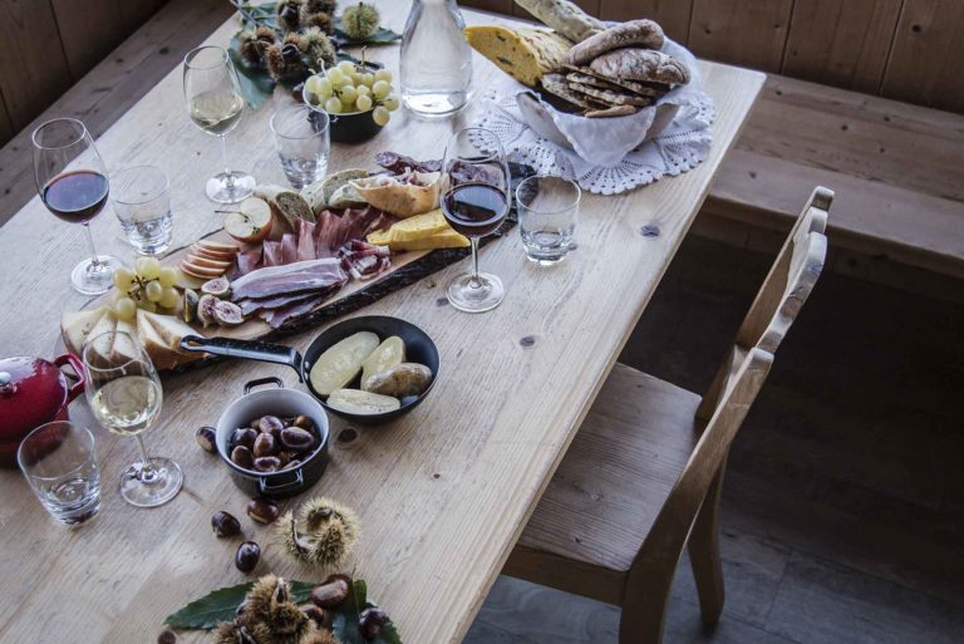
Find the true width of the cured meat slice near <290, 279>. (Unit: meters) 0.032 m
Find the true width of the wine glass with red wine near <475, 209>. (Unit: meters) 0.071 m
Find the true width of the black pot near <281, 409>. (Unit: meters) 0.111 m
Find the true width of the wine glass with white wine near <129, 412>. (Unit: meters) 0.065 m
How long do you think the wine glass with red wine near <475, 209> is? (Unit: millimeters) 198 mm
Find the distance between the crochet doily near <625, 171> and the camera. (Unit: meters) 1.980 m
